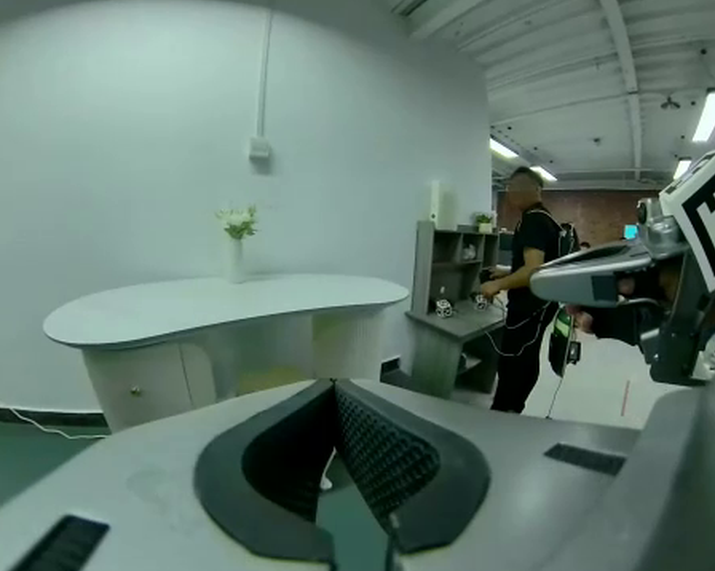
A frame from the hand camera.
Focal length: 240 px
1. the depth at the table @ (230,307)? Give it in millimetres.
Its depth is about 610 mm.
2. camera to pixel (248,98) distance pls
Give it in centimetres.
About 80.3 cm from the camera.
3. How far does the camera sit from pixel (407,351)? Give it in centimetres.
It's about 170.0 cm away.
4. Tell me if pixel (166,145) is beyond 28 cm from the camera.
Yes
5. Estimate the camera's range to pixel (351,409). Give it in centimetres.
10.1 cm.
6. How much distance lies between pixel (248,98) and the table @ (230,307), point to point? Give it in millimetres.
Estimated: 914 mm.
